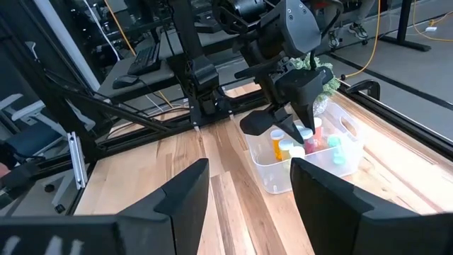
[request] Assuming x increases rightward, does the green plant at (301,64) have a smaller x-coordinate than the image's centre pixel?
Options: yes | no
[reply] no
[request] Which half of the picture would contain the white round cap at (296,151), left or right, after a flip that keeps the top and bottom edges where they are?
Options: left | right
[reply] left
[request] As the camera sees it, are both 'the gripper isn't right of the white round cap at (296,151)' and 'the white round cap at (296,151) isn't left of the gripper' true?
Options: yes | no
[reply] yes
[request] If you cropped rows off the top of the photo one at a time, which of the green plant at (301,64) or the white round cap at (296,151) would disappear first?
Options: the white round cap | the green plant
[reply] the green plant
